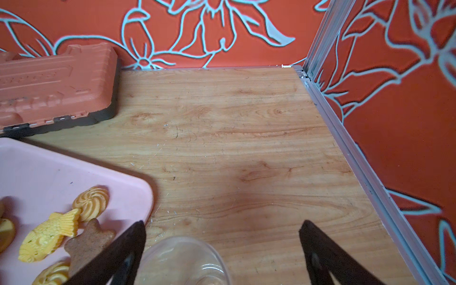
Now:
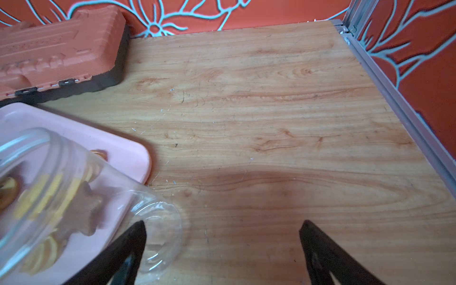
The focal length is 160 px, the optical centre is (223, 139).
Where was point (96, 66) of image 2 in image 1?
[94, 105]
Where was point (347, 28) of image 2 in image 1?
[306, 74]
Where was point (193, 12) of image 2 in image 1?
[181, 52]
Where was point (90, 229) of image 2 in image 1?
hidden
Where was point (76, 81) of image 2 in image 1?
[72, 117]
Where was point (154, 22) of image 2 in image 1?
[144, 57]
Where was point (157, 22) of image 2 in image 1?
[147, 57]
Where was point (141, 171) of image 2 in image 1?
[145, 204]
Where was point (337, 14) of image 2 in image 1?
[298, 61]
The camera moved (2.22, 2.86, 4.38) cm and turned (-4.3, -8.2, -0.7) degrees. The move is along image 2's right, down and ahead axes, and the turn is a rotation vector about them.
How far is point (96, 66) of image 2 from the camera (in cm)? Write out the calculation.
In image 1: (94, 105)
Lens distortion: small, but non-square pixels can throw off triangulation
Depth by eye ~ 25.1 cm
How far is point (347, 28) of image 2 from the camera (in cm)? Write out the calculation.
In image 1: (306, 74)
Lens distortion: small, but non-square pixels can throw off triangulation
Depth by eye ~ 35.9 cm
